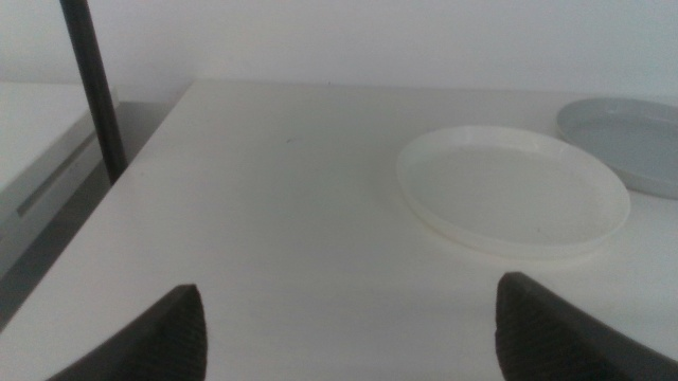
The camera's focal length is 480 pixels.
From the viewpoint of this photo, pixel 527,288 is 10 cm away.
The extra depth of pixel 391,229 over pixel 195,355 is 26 cm.
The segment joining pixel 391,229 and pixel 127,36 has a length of 45 cm.
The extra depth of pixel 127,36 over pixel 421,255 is 26 cm.
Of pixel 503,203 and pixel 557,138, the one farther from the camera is pixel 557,138.
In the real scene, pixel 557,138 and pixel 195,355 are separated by 49 cm, point to point.
